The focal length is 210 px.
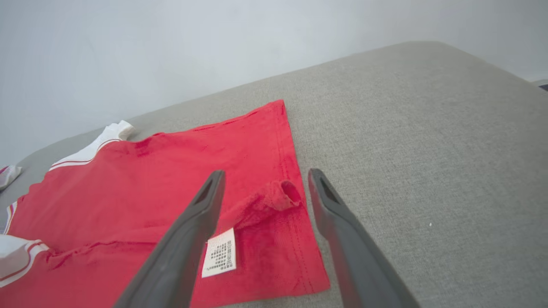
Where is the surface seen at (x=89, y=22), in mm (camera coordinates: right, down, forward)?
(-437, -350, 470)

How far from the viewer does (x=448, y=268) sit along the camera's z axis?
13.3 centimetres

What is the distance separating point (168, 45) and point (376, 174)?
569mm

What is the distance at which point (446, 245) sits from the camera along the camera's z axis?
0.141m

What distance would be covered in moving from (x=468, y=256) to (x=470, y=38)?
641 millimetres

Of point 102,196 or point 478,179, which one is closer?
point 478,179

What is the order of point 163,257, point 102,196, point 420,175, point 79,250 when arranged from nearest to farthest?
point 163,257 → point 420,175 → point 79,250 → point 102,196

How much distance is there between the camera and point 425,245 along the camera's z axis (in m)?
0.145

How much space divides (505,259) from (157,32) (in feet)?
2.237

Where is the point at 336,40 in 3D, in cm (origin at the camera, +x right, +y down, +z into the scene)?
(15.2, -31.6, 50.6)

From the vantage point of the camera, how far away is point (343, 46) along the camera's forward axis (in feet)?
1.686

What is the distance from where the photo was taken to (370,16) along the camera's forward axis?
0.472 meters

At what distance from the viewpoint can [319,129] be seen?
249 mm

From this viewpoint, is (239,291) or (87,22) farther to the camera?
(87,22)

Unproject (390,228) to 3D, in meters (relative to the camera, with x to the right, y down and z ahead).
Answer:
(0.089, 0.045, 0.158)

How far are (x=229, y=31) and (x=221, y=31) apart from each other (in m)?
0.018

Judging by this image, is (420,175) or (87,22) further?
(87,22)

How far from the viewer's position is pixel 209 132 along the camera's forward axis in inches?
11.62

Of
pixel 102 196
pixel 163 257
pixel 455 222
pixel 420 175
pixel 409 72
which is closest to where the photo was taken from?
pixel 163 257

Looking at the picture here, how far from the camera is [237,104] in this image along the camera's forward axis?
350 mm

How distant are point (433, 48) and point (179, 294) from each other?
476 millimetres

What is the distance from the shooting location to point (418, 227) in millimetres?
154

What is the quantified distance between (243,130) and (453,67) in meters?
0.303
